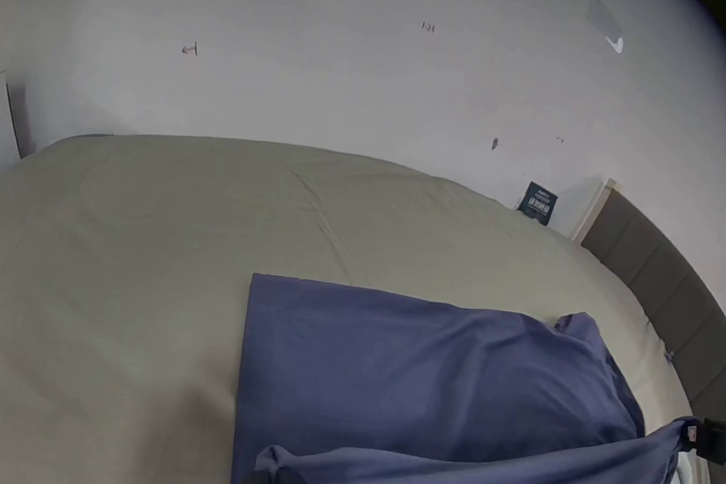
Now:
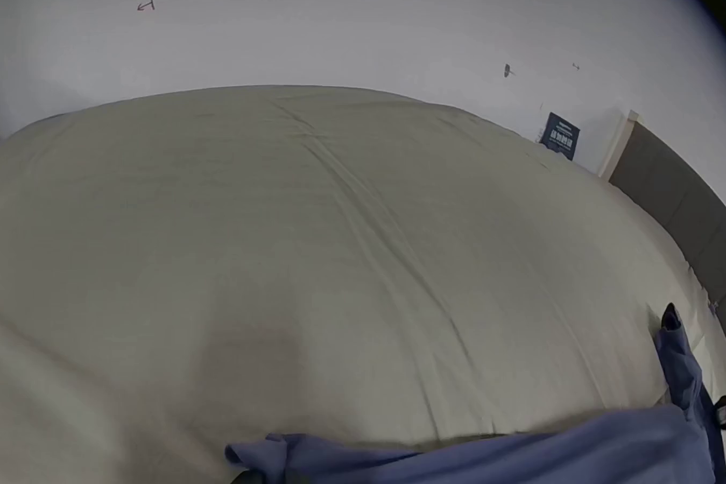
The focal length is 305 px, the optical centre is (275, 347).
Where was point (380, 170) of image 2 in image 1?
[366, 246]
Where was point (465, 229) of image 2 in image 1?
[420, 296]
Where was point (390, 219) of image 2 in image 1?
[368, 287]
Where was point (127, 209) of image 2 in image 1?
[187, 254]
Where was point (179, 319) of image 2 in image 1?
[234, 339]
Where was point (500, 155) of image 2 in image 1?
[471, 228]
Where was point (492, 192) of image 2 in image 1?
[451, 265]
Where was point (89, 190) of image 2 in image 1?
[150, 229]
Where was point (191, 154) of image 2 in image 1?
[230, 214]
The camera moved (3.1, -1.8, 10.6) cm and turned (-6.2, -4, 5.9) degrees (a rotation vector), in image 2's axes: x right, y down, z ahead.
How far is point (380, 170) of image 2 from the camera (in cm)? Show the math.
In image 1: (366, 246)
Lens distortion: too large to triangulate
Estimated depth ≈ 25.4 cm
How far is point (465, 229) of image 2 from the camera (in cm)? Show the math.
In image 1: (420, 296)
Lens distortion: too large to triangulate
Estimated depth ≈ 20.9 cm
